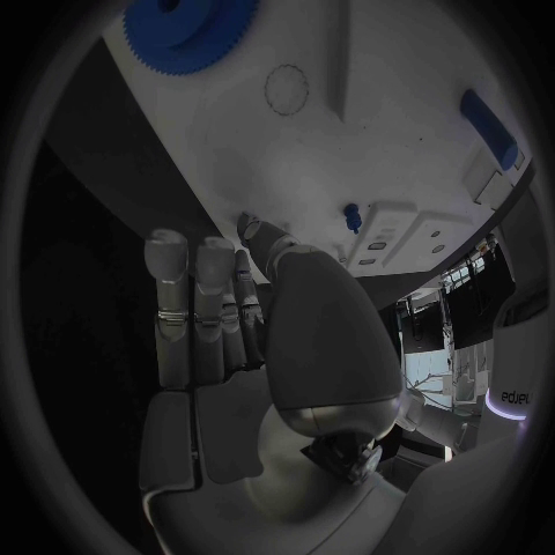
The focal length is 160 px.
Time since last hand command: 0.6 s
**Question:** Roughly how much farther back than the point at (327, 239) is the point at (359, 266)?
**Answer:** 0.042 m.

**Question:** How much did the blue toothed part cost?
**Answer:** I can't tell its price from a photo.

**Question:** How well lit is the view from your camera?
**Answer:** The view is dim, with very dark areas around the edges.

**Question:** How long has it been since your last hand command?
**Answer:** It has been 0.6 s since my last hand command.

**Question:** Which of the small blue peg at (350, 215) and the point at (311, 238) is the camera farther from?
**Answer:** The point at (311, 238).

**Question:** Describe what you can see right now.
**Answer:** A grey robotic hand reaches over a pale work surface holding some blue parts and white fixtures, with part of a robot arm and a bright background area off to the right.

